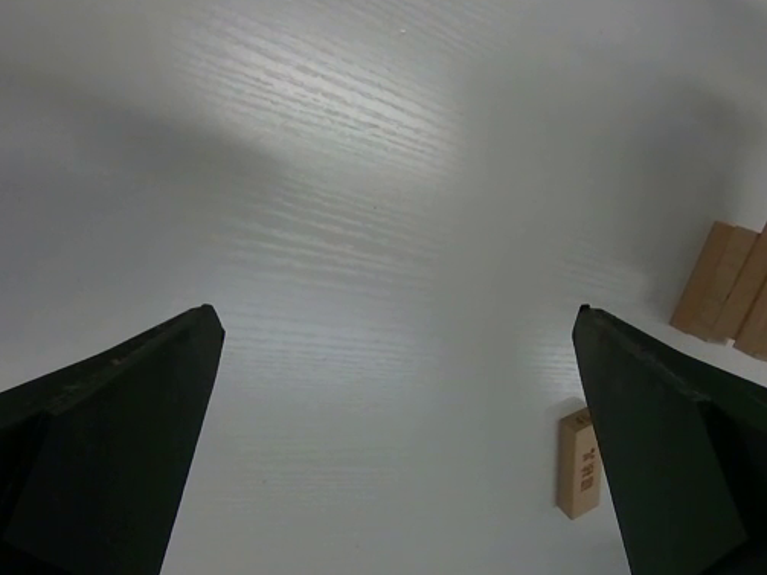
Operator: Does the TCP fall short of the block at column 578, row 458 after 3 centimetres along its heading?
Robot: yep
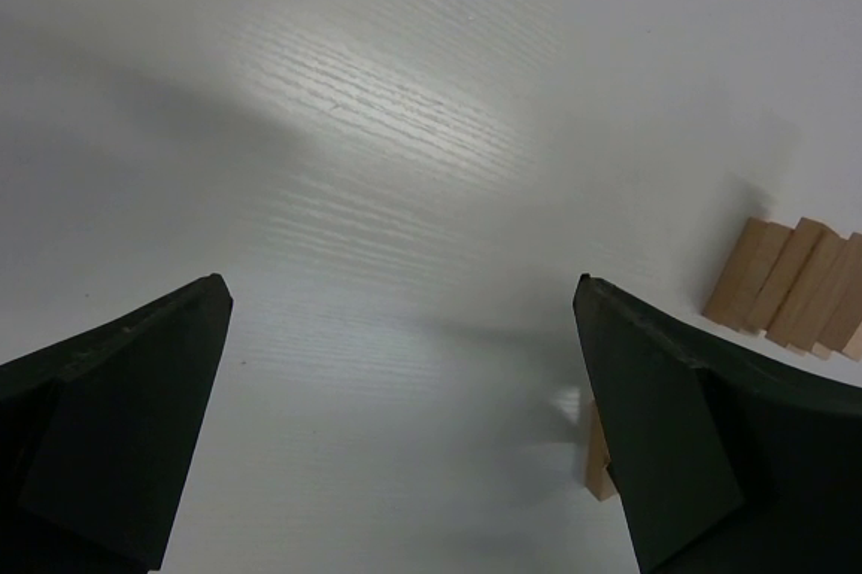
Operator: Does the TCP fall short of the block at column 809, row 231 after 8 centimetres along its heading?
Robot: yep
